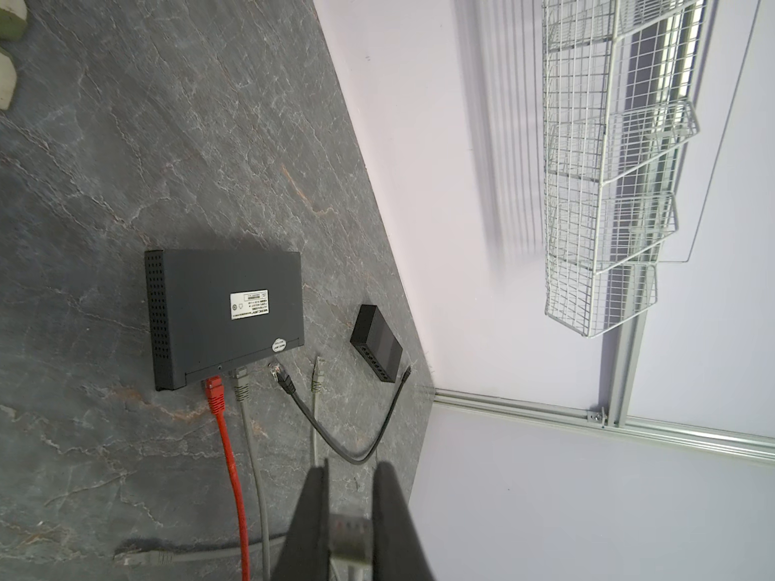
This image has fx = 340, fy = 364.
Please check if the switch's width goes beyond 0.2 m.
Answer: no
What's the distance to the switch from the camera position? (in meters) Roughly is fine. Just the number.
Answer: 0.29
